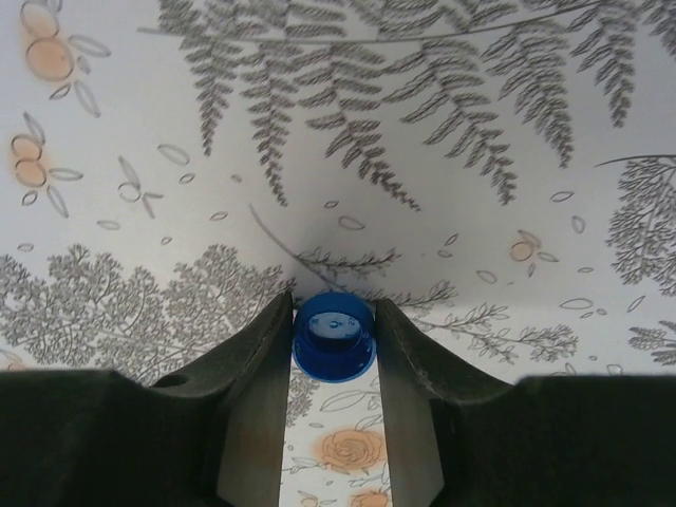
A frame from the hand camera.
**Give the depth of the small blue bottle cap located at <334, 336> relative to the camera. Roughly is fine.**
14 cm

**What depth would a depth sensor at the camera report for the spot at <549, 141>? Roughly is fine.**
12 cm

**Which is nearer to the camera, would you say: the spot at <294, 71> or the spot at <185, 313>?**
the spot at <294, 71>

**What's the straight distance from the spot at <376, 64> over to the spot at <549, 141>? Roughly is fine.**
6 cm

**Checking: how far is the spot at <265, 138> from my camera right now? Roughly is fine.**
13 cm

